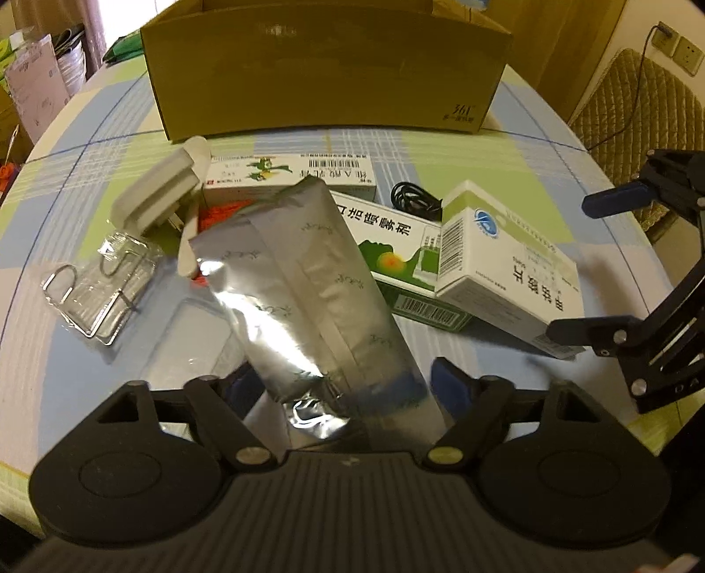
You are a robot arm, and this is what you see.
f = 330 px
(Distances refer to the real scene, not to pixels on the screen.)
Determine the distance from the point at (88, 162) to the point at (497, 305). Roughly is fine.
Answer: Roughly 16in.
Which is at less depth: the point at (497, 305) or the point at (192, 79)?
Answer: That would be the point at (497, 305).
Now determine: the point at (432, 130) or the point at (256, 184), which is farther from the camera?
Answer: The point at (432, 130), by depth.
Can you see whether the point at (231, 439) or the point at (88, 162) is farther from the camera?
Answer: The point at (88, 162) is further away.
